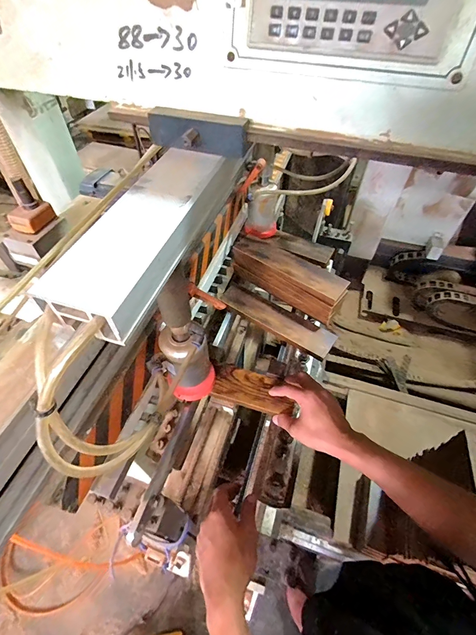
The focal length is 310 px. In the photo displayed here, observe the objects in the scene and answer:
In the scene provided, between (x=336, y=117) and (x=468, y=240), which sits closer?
(x=336, y=117)

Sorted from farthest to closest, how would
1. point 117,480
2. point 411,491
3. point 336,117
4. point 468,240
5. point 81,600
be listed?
1. point 468,240
2. point 81,600
3. point 117,480
4. point 411,491
5. point 336,117

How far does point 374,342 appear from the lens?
1.820 metres

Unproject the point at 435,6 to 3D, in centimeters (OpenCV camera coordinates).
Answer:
(15.4, -24.3, 24.5)

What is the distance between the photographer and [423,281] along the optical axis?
185.5 cm

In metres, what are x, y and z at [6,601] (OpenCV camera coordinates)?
(-0.794, 0.978, 1.078)

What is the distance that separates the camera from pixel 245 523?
42.0cm

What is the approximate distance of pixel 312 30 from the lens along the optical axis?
277mm

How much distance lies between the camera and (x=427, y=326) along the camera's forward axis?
1.771 metres

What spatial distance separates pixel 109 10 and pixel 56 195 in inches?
28.41

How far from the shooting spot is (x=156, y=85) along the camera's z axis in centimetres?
34.7

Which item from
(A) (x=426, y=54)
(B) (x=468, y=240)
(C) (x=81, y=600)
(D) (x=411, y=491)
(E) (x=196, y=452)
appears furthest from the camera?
(B) (x=468, y=240)

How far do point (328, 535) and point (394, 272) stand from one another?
4.941ft

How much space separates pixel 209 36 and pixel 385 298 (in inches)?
74.44

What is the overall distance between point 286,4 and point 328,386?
1251mm

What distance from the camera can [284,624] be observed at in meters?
1.032

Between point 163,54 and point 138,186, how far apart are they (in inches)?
5.87

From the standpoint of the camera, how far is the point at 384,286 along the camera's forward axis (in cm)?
195.6

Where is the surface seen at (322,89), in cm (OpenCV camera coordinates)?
(8.2, -22.0, 30.2)

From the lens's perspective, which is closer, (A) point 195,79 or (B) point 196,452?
(A) point 195,79

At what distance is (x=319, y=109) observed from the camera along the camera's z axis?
12.38 inches

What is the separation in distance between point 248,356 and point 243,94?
1014 mm

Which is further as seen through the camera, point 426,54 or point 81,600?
point 81,600
